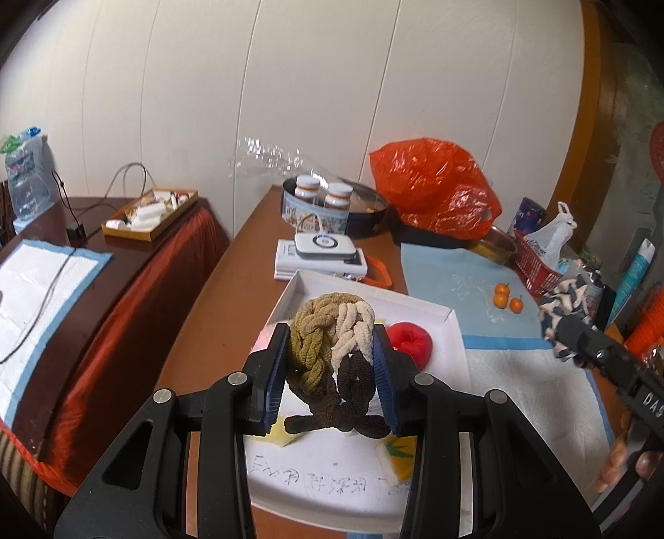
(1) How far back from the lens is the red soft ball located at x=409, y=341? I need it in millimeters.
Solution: Somewhere near 285 mm.
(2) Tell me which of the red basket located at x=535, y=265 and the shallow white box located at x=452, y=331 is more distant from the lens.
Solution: That would be the red basket.
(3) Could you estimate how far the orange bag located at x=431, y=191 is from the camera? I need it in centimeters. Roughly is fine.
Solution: Close to 51 cm.
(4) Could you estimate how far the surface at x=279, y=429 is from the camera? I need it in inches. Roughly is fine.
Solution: Approximately 8 in.
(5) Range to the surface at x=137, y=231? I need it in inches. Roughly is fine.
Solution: 20 in from the camera.
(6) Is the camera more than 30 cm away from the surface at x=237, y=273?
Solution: Yes.
